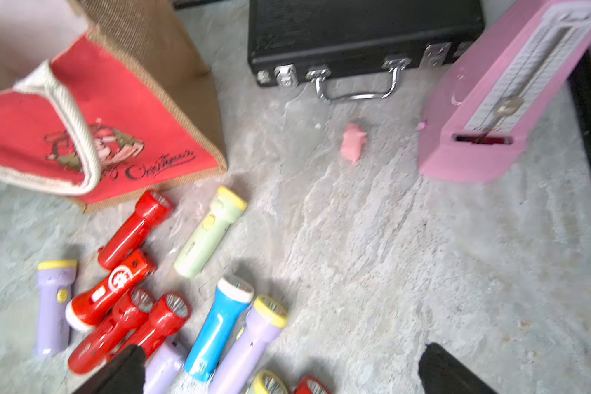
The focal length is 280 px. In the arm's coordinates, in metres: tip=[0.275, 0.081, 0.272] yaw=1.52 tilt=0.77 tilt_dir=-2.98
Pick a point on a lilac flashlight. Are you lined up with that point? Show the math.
Lilac flashlight: at (265, 321)
Spot straight below the gripper: (318, 309)
Offset right in the image ≈ -0.058 m
Offset up in the image ≈ -0.012 m
Image right, in the arm's axes = (cos(yaw), sin(yaw)) = (cos(1.52), sin(1.52)) = (0.051, 0.999)
Image up, in the arm's axes = (-sin(yaw), cos(yaw)) = (-0.999, 0.051)
Move = offset right · image right + offset up · image up = -0.058 · (0.051, 0.999) + (-0.012) · (-0.999, 0.051) = (0.009, -0.059) m
Target = tip + move = (0.275, 0.081) + (0.009, -0.059) = (0.284, 0.022) m
Length of the move = √(0.009² + (-0.059)²) = 0.060 m
Lined up (within 0.02 m)? 0.060 ≥ 0.02, so no
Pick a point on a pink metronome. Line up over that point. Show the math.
Pink metronome: at (493, 94)
Spot straight below the gripper: (318, 309)
Offset right in the image ≈ 0.167 m
Offset up in the image ≈ 0.181 m
Image right, in the arm's axes = (cos(yaw), sin(yaw)) = (cos(1.52), sin(1.52)) = (0.051, 0.999)
Image up, in the arm's axes = (-sin(yaw), cos(yaw)) = (-0.999, 0.051)
Move = offset right · image right + offset up · image up = 0.167 · (0.051, 0.999) + 0.181 · (-0.999, 0.051) = (-0.172, 0.176) m
Target = tip + move = (0.275, 0.081) + (-0.172, 0.176) = (0.103, 0.257) m
Length of the move = √((-0.172)² + 0.176²) = 0.246 m
Already lined up (within 0.02 m)? 0.246 ≥ 0.02, so no
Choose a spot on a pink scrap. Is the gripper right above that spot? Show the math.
Pink scrap: at (356, 138)
Spot straight below the gripper: (318, 309)
Offset right in the image ≈ 0.057 m
Offset up in the image ≈ 0.200 m
Image right, in the arm's axes = (cos(yaw), sin(yaw)) = (cos(1.52), sin(1.52)) = (0.051, 0.999)
Image up, in the arm's axes = (-sin(yaw), cos(yaw)) = (-0.999, 0.051)
Move = offset right · image right + offset up · image up = 0.057 · (0.051, 0.999) + 0.200 · (-0.999, 0.051) = (-0.197, 0.067) m
Target = tip + move = (0.275, 0.081) + (-0.197, 0.067) = (0.078, 0.148) m
Length of the move = √((-0.197)² + 0.067²) = 0.208 m
Lined up (within 0.02 m)? 0.208 ≥ 0.02, so no
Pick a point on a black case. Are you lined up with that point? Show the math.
Black case: at (339, 13)
Spot straight below the gripper: (318, 309)
Offset right in the image ≈ 0.043 m
Offset up in the image ≈ 0.358 m
Image right, in the arm's axes = (cos(yaw), sin(yaw)) = (cos(1.52), sin(1.52)) = (0.051, 0.999)
Image up, in the arm's axes = (-sin(yaw), cos(yaw)) = (-0.999, 0.051)
Move = offset right · image right + offset up · image up = 0.043 · (0.051, 0.999) + 0.358 · (-0.999, 0.051) = (-0.355, 0.061) m
Target = tip + move = (0.275, 0.081) + (-0.355, 0.061) = (-0.080, 0.142) m
Length of the move = √((-0.355)² + 0.061²) = 0.360 m
Lined up (within 0.02 m)? 0.360 ≥ 0.02, so no
